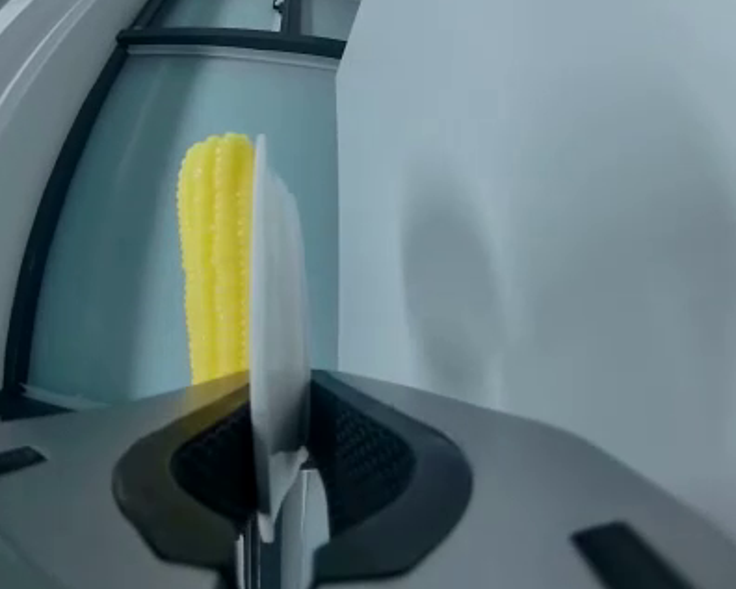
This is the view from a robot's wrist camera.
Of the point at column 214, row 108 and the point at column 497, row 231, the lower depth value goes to the point at column 497, row 231.
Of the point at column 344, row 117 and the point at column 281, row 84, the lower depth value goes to the point at column 344, row 117.
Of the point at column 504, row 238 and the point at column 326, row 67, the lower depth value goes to the point at column 504, row 238.
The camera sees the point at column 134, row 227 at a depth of 68.5 cm.
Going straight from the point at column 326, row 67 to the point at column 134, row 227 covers 110.1 cm.
